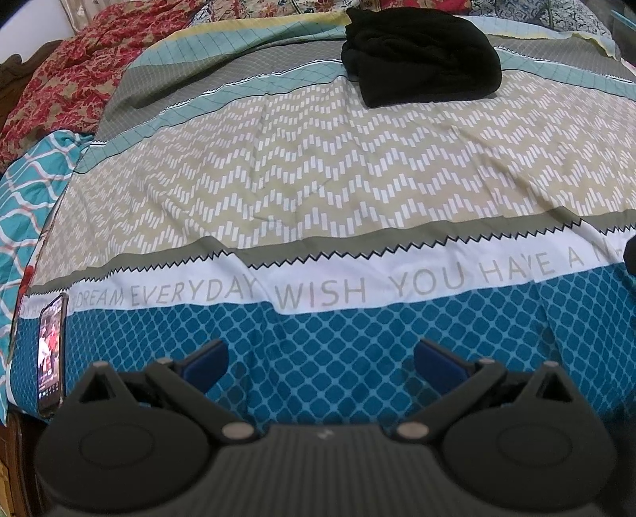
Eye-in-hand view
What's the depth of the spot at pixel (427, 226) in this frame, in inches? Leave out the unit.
8.9
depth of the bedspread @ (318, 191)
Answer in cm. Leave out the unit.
26.3
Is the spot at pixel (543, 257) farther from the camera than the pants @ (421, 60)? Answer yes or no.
No
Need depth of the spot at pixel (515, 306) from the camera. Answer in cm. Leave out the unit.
17.6
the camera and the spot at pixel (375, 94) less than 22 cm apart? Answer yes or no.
No
